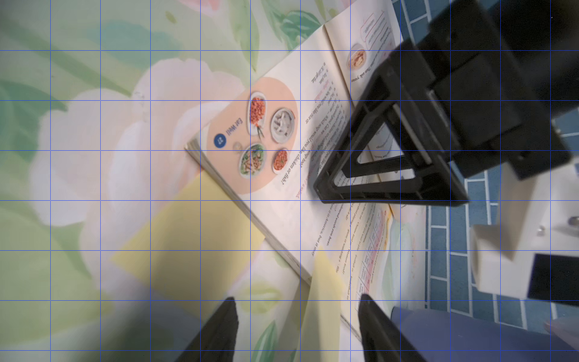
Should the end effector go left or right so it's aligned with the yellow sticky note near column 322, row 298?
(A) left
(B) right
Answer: (B)
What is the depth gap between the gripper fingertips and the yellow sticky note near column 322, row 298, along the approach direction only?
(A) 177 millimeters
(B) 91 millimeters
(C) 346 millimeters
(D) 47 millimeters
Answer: (D)
